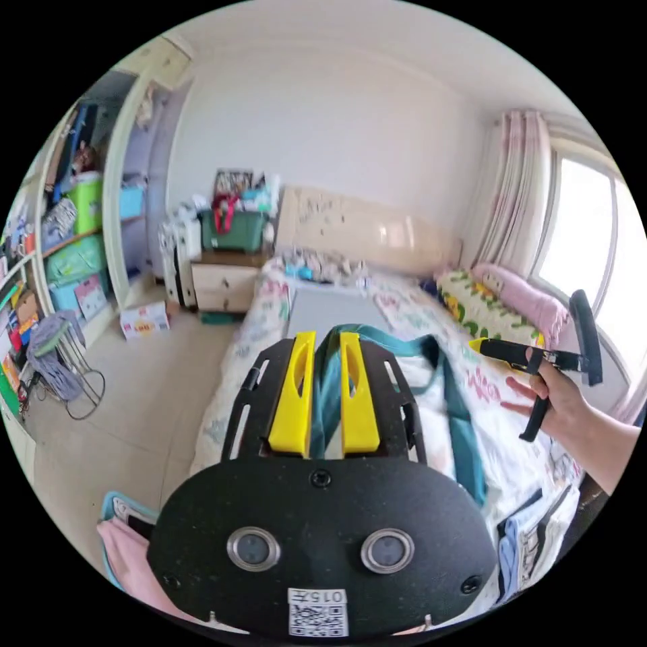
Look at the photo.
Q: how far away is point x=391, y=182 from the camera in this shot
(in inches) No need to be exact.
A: approx. 74 in
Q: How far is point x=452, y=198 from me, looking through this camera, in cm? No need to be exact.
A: approx. 200 cm
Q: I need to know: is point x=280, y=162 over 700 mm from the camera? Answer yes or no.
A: yes
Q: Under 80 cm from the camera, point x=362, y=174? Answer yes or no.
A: no
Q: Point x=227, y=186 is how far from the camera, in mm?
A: approx. 1666 mm
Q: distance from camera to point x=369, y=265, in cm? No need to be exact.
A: approx. 229 cm
